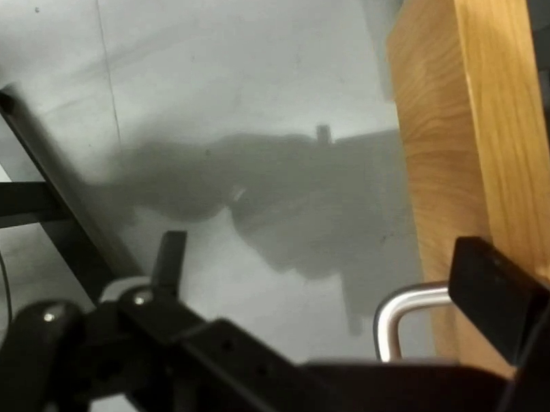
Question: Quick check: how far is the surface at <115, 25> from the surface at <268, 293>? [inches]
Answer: 25.5

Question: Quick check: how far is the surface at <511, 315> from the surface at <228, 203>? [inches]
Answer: 35.6

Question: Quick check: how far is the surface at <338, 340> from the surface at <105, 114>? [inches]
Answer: 26.6

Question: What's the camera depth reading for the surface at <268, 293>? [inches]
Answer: 40.8

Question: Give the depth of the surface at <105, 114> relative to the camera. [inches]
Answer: 40.9

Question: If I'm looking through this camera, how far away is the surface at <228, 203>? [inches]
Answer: 40.5

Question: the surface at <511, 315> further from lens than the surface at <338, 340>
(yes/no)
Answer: no

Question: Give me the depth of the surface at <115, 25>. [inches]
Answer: 40.3

